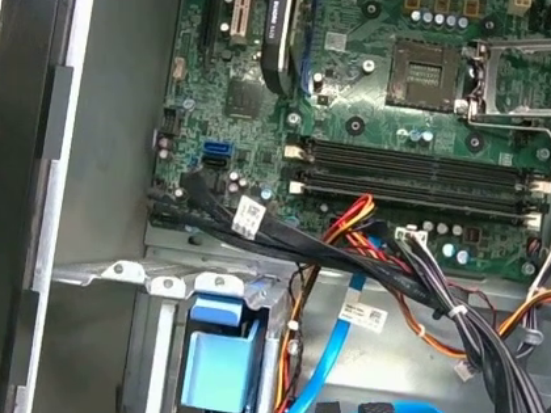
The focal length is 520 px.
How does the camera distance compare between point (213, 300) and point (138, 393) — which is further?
point (138, 393)

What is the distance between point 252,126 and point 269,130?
1.1 cm

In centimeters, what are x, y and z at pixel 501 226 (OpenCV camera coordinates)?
(14.0, 1.2, 31.2)

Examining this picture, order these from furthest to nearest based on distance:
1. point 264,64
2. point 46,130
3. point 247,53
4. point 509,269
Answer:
point 247,53 → point 509,269 → point 264,64 → point 46,130

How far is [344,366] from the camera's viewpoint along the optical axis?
0.330m

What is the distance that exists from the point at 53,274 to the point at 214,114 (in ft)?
0.557

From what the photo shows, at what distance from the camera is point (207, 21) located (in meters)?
0.330

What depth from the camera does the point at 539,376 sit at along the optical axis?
266 millimetres

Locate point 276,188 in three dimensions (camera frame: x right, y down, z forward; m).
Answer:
(0.001, -0.011, 0.326)

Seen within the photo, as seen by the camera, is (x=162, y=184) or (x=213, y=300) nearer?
(x=213, y=300)

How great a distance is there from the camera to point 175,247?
339 millimetres

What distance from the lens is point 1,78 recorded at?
0.178 metres

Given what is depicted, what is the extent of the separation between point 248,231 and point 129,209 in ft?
0.274

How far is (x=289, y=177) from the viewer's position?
312mm

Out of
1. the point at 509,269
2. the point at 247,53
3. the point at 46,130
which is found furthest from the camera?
the point at 247,53

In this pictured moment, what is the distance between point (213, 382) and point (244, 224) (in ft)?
0.294

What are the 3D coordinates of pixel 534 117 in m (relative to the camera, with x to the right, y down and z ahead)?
(0.153, -0.053, 0.298)

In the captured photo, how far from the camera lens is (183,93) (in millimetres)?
335

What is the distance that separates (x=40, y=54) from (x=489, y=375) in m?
0.228

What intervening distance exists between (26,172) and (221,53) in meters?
0.185

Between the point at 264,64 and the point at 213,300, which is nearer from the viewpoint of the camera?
the point at 213,300

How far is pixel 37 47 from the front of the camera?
177mm

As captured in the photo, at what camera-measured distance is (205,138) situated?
33.1cm
